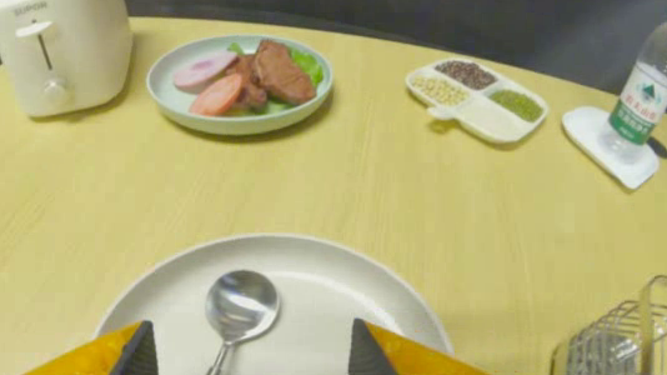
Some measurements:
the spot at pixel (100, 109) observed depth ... 40.8cm
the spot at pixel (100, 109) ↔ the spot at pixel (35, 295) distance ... 26.9cm
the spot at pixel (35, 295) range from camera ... 23.4cm
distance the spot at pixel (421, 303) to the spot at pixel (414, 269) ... 6.2cm
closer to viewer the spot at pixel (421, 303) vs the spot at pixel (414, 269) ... The spot at pixel (421, 303)
